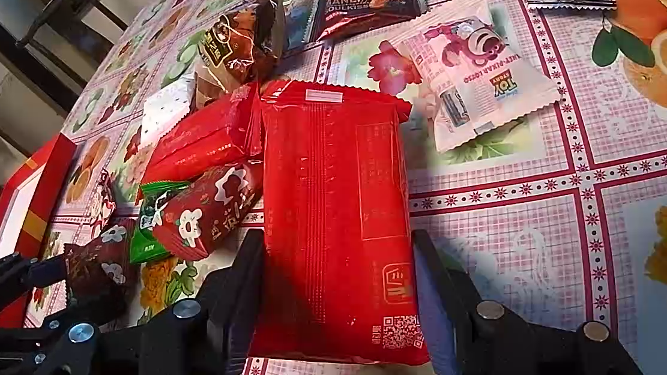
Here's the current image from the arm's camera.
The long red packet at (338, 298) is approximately 4.6cm in width.
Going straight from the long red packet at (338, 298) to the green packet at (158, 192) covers 15.1cm.
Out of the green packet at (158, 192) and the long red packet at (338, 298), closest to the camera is the long red packet.
